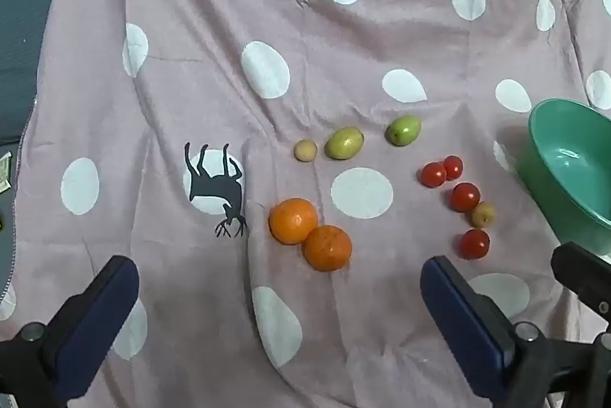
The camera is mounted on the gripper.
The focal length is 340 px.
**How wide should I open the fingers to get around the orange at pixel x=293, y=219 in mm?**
46 millimetres.

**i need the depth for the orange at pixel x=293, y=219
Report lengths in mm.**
307 millimetres.

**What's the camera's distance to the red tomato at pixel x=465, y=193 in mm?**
315 millimetres.

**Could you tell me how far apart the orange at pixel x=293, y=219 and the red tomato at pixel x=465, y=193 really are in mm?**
180 millimetres.

